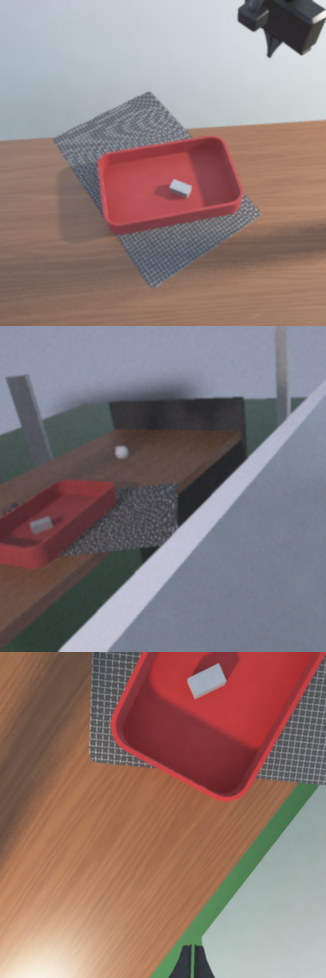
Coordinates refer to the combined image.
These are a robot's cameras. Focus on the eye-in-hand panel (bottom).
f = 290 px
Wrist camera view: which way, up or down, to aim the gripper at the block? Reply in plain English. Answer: Should be up.
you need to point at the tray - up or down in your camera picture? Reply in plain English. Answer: Should be up.
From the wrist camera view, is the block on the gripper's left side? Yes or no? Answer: no
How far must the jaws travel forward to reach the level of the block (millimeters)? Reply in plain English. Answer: About 275 mm, forward only.
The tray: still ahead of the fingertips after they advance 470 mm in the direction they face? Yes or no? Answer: no
